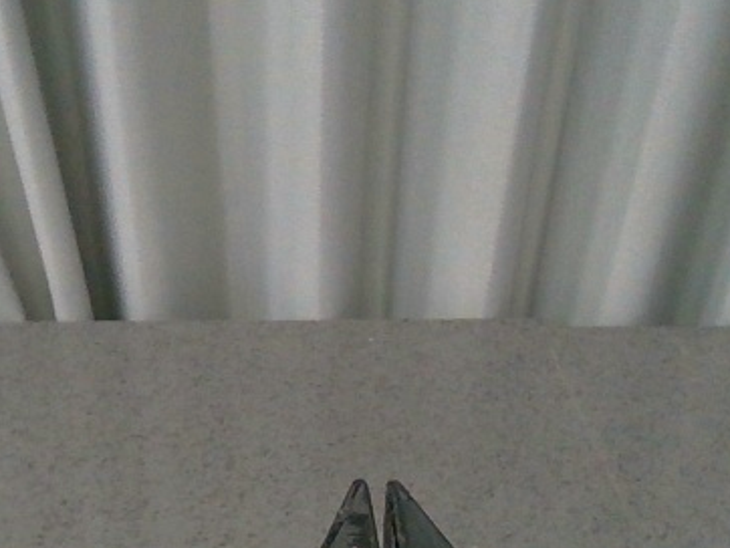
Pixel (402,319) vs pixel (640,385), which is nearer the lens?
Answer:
Pixel (640,385)
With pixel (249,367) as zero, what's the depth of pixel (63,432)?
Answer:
Approximately -0.076 m
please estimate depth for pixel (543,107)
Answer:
Approximately 0.604 m
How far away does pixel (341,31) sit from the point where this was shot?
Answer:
Approximately 0.546 m
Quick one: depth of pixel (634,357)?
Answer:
Approximately 0.619 m
